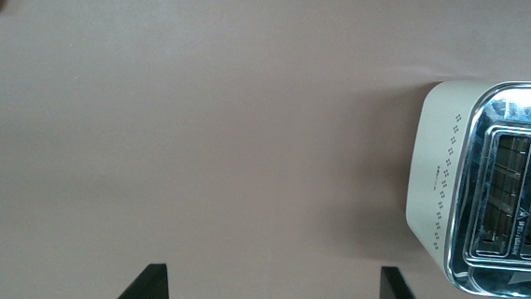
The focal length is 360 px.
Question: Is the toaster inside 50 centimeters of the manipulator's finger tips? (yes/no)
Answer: Yes

